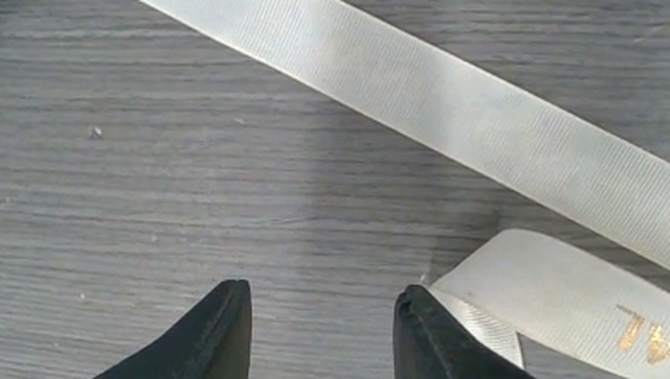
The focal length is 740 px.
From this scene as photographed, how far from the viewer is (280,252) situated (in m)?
0.211

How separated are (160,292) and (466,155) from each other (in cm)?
10.0

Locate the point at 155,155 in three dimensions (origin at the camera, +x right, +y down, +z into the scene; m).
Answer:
(-0.052, -0.010, 0.214)

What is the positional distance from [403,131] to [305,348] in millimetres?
70

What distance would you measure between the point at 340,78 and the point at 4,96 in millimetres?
103

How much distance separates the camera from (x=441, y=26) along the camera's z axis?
187mm

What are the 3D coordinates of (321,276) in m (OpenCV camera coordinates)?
(-0.004, 0.025, 0.210)

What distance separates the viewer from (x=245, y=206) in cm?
21.0

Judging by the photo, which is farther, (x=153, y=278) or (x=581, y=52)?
(x=153, y=278)

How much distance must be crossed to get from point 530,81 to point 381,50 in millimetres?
38

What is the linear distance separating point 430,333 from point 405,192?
9.1cm

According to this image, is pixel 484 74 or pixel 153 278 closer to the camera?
pixel 484 74

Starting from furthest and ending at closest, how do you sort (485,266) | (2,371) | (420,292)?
(2,371)
(485,266)
(420,292)

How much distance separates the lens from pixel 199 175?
0.695 ft

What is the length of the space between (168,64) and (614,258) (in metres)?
0.130

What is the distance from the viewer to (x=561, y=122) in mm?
185

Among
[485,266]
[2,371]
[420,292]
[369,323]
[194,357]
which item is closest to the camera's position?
[194,357]

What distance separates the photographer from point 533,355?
0.656 feet

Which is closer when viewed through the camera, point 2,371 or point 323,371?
point 323,371

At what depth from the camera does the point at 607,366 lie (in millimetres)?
164

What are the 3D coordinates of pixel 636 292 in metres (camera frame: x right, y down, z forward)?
(0.065, 0.022, 0.159)

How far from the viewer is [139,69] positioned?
0.209 m

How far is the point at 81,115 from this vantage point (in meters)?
0.217
